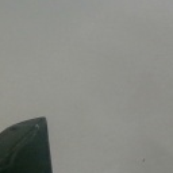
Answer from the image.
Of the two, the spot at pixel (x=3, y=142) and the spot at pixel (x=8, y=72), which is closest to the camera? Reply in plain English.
It looks like the spot at pixel (x=3, y=142) is nearer.
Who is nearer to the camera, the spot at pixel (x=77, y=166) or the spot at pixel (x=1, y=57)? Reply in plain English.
Should be the spot at pixel (x=77, y=166).
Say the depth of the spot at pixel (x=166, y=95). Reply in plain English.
I'd estimate 15.0 centimetres.
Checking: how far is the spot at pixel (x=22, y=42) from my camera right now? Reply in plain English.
Somewhere near 18.8 centimetres.
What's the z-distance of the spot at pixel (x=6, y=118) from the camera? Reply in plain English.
16.1 centimetres, roughly.
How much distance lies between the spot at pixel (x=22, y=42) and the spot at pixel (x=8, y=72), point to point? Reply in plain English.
About 2.2 centimetres, straight-line.
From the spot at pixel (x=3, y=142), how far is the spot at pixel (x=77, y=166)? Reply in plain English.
About 6.4 centimetres apart.
